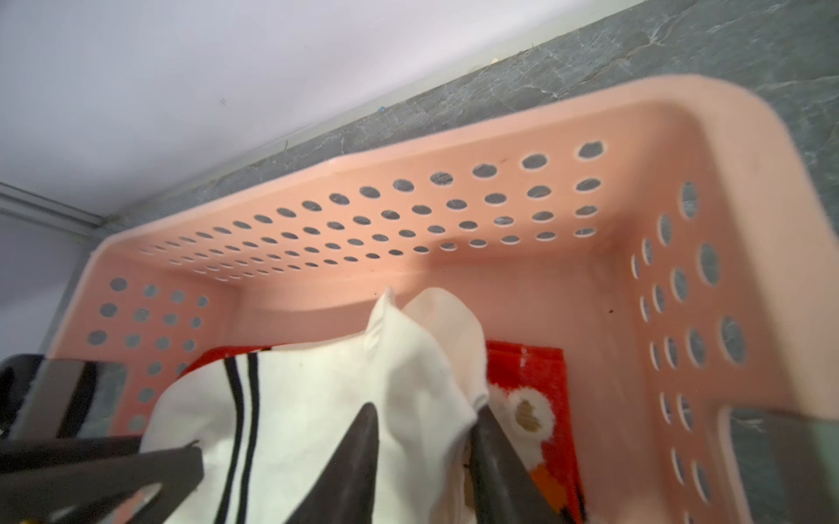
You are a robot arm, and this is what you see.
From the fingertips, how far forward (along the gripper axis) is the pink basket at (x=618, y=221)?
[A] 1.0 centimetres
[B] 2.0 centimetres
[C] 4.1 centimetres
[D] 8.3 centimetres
C
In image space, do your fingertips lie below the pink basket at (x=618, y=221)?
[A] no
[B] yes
B
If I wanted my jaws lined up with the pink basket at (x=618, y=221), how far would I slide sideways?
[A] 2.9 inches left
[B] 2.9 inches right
B
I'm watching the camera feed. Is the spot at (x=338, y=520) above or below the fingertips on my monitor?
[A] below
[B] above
A
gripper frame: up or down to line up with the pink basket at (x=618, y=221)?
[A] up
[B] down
A
